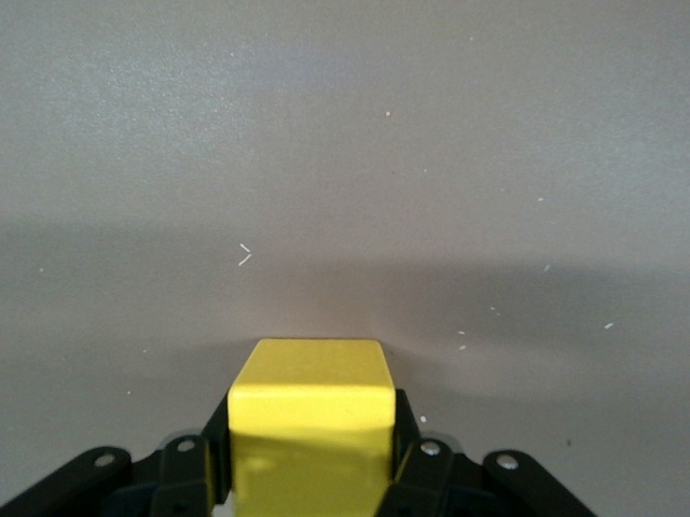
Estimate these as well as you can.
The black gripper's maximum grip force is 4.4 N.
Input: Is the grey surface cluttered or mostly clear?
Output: Mostly clear
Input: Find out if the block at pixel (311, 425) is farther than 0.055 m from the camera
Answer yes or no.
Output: yes
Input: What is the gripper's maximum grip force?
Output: The gripper's maximum grip force is 4.4 N.
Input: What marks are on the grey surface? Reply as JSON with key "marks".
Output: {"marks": "small pale specks"}
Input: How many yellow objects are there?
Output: There is one yellow object.
